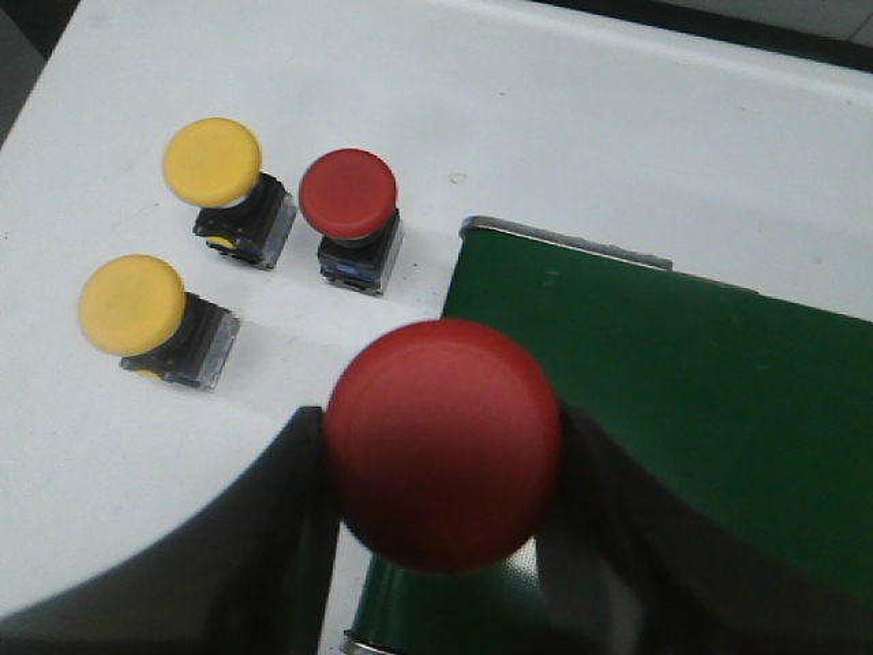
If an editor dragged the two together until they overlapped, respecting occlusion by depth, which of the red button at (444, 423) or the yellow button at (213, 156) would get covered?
the yellow button
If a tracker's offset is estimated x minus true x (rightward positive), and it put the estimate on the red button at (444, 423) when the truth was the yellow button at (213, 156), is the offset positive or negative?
positive
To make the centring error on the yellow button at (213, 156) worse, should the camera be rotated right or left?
right
